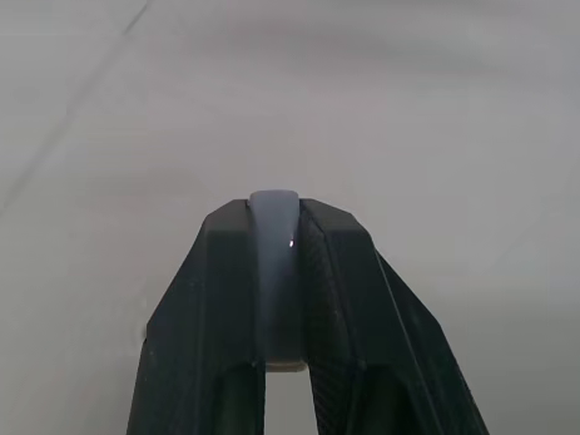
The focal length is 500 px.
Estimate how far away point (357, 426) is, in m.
0.063
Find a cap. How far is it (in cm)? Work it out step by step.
Position in the image: (276, 276)
Edge pixels: (273, 191), (281, 371)
Apparent span = √((281 - 273)² + (371 - 191)²) = 180 px
Real span ≈ 3.1 cm
Depth = focal length · real span / apparent span = 500 · 3.1 / 180 = 8.6 cm
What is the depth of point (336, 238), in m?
0.074
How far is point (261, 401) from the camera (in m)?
0.061
